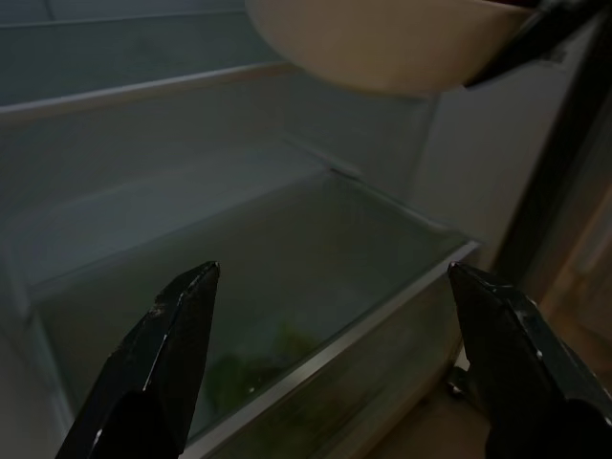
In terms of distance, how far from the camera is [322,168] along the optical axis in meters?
0.600

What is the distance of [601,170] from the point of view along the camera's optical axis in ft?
1.158

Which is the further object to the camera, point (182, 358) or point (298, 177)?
point (298, 177)

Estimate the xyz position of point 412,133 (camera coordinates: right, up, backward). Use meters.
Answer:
(0.134, 0.119, -0.473)

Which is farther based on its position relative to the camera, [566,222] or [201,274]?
[566,222]

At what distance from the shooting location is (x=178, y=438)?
74mm

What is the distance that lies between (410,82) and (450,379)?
569mm

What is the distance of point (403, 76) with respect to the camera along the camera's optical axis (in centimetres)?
16.9

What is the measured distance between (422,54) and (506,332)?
0.413 feet

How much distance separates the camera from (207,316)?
3.79 inches

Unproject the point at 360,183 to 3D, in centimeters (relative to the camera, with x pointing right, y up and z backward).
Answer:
(8.3, 6.8, -56.5)

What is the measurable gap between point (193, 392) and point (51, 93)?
0.641 ft

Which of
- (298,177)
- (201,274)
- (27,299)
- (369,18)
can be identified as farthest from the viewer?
(298,177)

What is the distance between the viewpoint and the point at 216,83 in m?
0.242

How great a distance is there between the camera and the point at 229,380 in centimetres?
44.9

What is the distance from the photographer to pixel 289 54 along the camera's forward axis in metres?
0.181

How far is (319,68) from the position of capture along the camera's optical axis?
0.580 feet

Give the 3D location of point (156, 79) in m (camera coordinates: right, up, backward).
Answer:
(-0.089, 0.090, -0.229)

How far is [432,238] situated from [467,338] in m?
0.414

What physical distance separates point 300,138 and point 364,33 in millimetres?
471

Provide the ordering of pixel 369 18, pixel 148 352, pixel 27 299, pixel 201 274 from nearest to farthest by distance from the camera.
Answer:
pixel 148 352
pixel 201 274
pixel 369 18
pixel 27 299

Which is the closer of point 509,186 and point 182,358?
point 182,358

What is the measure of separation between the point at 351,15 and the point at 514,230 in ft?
1.237
